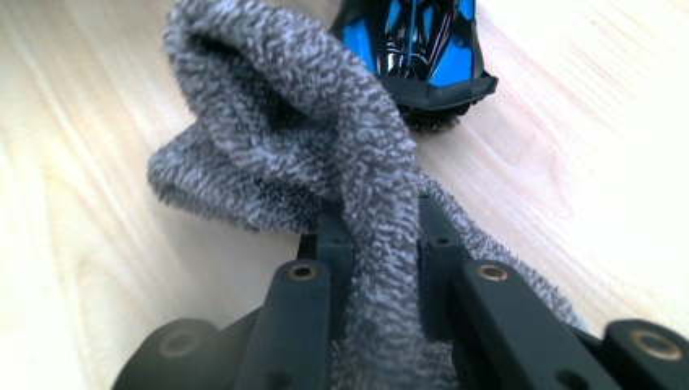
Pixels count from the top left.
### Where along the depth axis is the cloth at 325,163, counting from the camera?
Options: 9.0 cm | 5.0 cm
9.0 cm

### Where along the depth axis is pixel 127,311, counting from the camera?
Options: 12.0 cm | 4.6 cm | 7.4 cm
12.0 cm

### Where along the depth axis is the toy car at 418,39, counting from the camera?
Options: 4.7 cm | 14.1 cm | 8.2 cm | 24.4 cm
14.1 cm

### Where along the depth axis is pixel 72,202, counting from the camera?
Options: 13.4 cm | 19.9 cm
13.4 cm

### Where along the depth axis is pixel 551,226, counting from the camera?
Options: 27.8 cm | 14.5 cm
14.5 cm

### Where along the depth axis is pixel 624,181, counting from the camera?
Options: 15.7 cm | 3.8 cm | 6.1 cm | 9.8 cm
15.7 cm

